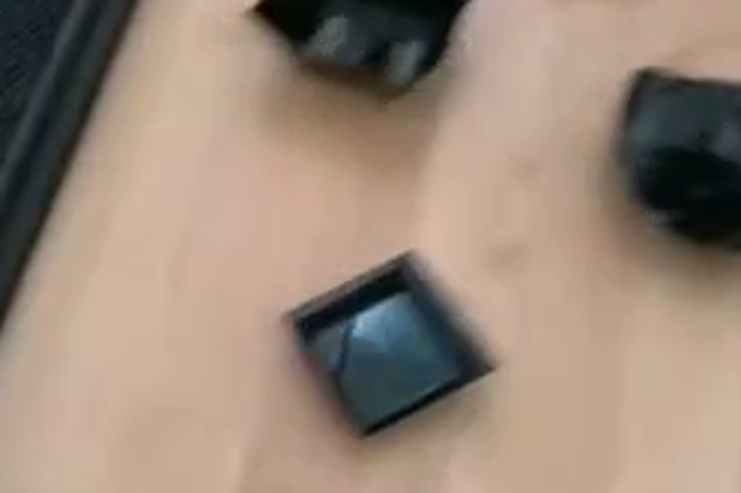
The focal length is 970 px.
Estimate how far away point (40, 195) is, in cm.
42.2
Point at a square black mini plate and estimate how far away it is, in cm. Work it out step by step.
Position in the image: (386, 345)
Edges: (354, 278), (423, 407)
Apparent size = sqrt((423 - 354)**2 + (407 - 278)**2) = 146 px
True size ~ 6.1 cm
Depth = focal length * true size / apparent size = 970 * 6.1 / 146 = 40.5 cm
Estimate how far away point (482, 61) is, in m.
0.46
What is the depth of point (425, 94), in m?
0.45
